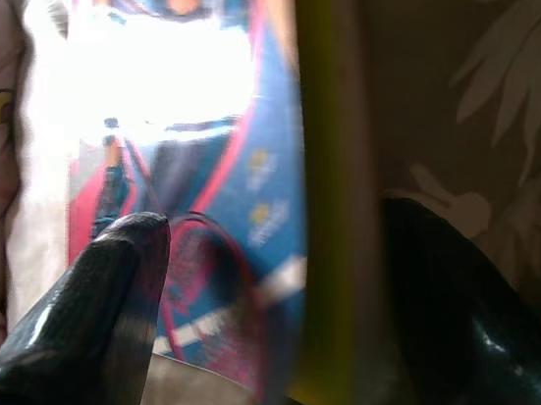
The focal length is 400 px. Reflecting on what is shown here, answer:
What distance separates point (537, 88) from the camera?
0.320ft

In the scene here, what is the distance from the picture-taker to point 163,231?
9.7 centimetres

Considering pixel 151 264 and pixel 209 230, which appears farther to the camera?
pixel 209 230

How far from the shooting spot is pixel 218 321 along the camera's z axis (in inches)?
3.97

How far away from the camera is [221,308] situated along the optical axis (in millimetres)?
99

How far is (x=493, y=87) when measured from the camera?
0.10 m

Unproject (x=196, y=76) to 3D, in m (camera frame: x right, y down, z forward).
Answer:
(-0.021, -0.035, 0.109)

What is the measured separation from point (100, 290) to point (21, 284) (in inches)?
13.73

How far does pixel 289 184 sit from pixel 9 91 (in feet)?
1.54

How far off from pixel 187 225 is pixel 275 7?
6.2 cm

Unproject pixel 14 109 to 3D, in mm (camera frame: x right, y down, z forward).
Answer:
(-285, -103, 428)

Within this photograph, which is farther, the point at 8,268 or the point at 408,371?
the point at 8,268

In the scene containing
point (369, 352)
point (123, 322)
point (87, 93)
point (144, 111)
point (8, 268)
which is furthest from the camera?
point (8, 268)

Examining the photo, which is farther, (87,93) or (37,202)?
(37,202)

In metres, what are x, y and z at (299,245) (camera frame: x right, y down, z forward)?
(0.006, 0.009, 0.079)

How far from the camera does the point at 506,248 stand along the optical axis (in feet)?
0.35

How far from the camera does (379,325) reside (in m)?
0.08

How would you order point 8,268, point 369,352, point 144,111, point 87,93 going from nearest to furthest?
point 369,352 < point 144,111 < point 87,93 < point 8,268

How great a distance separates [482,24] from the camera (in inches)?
3.58

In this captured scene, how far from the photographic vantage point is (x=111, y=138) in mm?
152

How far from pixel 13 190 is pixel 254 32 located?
431 mm

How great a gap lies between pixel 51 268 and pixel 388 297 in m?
0.27

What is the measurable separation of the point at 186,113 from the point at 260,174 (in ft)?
0.14
